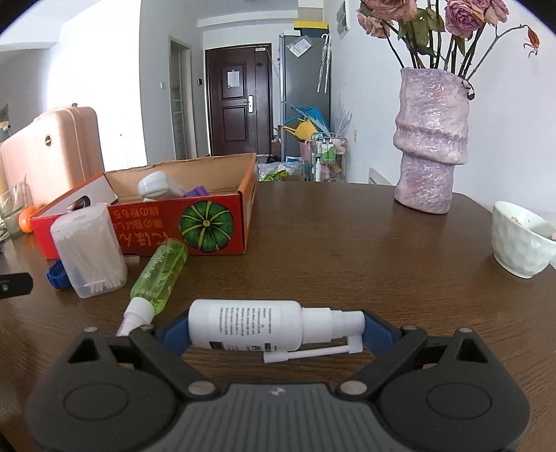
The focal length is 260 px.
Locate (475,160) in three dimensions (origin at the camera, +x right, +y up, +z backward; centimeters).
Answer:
(44.8, 20.6, -43.8)

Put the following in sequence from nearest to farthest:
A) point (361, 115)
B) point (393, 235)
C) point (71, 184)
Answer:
point (393, 235) → point (71, 184) → point (361, 115)

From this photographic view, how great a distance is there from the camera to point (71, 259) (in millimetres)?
188

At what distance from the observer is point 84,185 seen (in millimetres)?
362

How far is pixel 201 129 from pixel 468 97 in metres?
4.283

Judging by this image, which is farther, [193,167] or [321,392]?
[193,167]

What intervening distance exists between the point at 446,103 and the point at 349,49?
1.741 meters

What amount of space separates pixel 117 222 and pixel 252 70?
14.732 ft

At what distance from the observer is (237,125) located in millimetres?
4092

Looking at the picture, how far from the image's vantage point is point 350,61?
4.806 feet

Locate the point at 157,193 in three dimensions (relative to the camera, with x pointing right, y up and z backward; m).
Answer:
(-0.095, 0.045, -0.182)

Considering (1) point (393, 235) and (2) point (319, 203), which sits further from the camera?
(2) point (319, 203)

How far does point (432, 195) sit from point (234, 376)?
38.5 cm

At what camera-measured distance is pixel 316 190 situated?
459 mm

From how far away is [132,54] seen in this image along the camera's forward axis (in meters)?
1.727

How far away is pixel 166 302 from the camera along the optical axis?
0.209 m

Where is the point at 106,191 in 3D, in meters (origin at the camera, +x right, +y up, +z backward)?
(-0.341, 0.117, -0.420)

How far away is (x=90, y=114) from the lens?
1.326 feet

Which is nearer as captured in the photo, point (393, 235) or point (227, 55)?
point (393, 235)

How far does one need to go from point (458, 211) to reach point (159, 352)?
1.645ft

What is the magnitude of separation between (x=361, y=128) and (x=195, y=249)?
148.5 cm

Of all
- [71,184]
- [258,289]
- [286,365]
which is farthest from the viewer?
[71,184]

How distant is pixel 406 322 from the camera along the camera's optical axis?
18.5 centimetres
